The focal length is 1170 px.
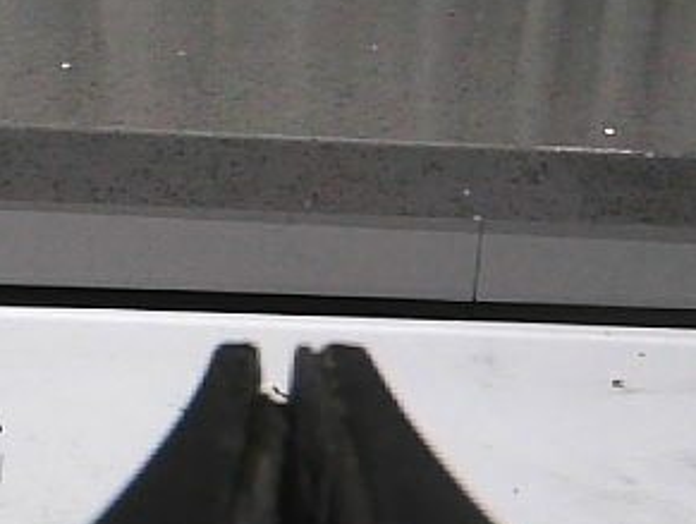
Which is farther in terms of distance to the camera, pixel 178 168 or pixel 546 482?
pixel 178 168

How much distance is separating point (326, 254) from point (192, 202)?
0.074 metres

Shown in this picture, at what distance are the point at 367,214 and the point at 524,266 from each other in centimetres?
8.9

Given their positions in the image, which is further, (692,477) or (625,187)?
(625,187)

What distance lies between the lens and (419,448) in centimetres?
10.0

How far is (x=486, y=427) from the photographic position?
0.518 meters

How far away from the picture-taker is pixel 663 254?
1.997 feet

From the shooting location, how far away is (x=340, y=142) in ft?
1.855

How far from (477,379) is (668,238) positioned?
0.428 ft

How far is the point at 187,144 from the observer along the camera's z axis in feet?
1.842

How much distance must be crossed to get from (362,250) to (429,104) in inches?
3.68

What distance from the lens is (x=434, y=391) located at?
54.2 centimetres

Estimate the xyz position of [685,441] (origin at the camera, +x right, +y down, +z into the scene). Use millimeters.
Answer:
(144, 76, 519)

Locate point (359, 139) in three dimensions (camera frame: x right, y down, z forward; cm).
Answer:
(0.6, -5.9, 56.8)

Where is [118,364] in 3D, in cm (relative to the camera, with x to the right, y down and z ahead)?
(-10.6, 4.7, 54.4)

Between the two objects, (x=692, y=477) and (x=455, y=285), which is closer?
(x=692, y=477)

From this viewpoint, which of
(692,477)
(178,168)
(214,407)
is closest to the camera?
(214,407)

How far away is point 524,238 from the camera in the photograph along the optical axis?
600 millimetres

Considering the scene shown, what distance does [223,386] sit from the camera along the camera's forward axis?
11.2 centimetres

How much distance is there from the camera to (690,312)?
629 millimetres

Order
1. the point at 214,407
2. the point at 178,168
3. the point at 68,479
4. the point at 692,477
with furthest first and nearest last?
the point at 178,168 → the point at 692,477 → the point at 68,479 → the point at 214,407

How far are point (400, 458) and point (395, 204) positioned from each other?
485 millimetres
